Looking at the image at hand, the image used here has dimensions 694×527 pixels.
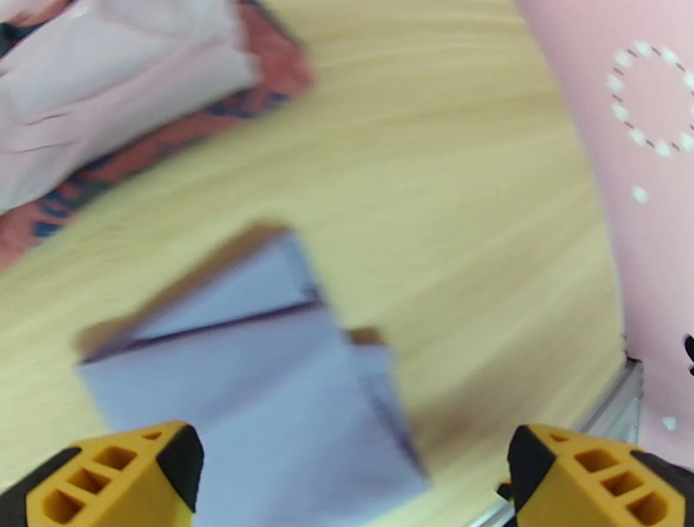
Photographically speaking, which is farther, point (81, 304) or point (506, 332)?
point (506, 332)

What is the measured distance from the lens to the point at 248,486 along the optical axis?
0.776 ft

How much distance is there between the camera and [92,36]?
0.522 ft

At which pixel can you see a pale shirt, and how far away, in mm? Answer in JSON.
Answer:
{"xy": [113, 68], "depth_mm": 175}

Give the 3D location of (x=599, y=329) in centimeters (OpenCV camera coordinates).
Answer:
(35.0, 8.2, 41.5)

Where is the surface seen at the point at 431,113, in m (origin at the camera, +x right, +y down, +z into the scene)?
(0.075, -0.147, 0.311)

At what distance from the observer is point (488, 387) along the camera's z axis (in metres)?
0.331

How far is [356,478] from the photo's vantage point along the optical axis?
9.90 inches

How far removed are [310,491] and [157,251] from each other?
0.215 metres

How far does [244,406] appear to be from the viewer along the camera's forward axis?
23.3cm

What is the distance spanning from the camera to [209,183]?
0.794 ft

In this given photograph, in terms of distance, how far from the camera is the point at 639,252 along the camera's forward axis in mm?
448

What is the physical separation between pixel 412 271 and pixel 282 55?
0.204 meters

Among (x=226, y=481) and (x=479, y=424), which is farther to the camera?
(x=479, y=424)

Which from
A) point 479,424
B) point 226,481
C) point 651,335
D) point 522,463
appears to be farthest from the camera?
point 651,335

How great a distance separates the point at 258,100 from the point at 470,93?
0.222 m

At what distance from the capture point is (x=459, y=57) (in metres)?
0.328

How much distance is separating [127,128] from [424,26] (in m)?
0.306
